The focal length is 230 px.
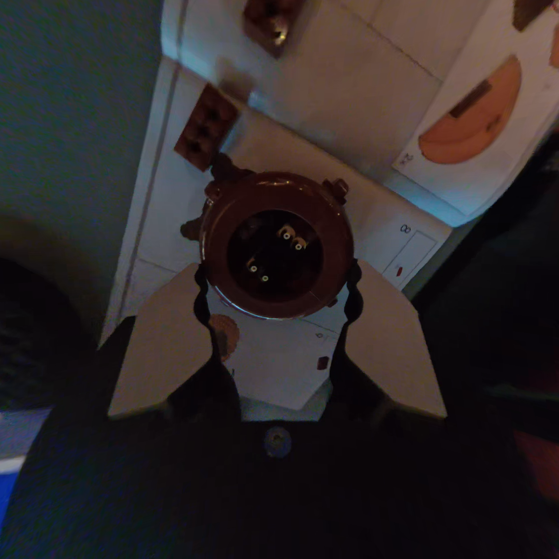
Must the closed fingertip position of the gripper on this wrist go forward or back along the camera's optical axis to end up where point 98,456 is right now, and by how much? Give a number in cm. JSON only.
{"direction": "back", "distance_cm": 9.3}

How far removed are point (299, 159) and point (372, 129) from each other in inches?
1.46

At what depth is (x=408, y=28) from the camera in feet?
0.326

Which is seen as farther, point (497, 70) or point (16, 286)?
point (16, 286)

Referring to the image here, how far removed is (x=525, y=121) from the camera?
116 mm

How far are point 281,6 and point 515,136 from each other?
12.5 cm

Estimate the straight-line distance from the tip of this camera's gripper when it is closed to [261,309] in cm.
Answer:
3.2

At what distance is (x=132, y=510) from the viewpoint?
0.041 meters

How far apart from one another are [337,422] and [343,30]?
14.5cm

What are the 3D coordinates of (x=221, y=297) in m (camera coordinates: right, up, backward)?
(-0.032, -0.010, -0.130)

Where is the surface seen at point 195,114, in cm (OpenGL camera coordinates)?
(-3.7, 7.2, -10.2)

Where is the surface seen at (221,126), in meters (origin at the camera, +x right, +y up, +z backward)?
(-0.026, 0.069, -0.105)

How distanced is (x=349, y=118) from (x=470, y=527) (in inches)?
5.45

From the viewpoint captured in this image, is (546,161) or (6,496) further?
(6,496)

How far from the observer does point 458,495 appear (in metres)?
0.042

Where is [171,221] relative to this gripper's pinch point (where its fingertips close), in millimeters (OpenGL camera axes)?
(-61, 23, 9)

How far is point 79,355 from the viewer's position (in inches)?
6.62

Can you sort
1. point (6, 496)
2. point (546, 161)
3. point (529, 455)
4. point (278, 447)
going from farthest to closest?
1. point (6, 496)
2. point (546, 161)
3. point (529, 455)
4. point (278, 447)

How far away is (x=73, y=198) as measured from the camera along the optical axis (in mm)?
126

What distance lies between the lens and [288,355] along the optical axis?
18.9 centimetres

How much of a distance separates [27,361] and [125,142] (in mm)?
158

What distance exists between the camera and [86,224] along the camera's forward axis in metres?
0.132

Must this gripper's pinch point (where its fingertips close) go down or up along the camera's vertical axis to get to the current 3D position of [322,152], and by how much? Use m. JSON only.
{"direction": "up", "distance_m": 0.055}

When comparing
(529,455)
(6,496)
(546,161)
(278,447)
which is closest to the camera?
(278,447)

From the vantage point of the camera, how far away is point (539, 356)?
97 millimetres

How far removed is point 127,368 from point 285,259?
0.081 metres

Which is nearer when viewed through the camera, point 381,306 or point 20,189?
point 381,306
